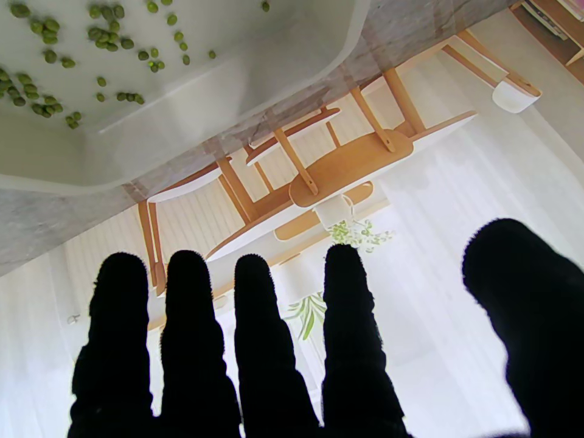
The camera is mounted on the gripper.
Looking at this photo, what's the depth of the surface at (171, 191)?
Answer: 50.3 cm
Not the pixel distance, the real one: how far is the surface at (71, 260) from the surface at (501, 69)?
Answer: 67.9 cm
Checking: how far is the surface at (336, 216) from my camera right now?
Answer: 44.7 cm
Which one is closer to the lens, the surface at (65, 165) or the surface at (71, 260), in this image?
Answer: the surface at (65, 165)
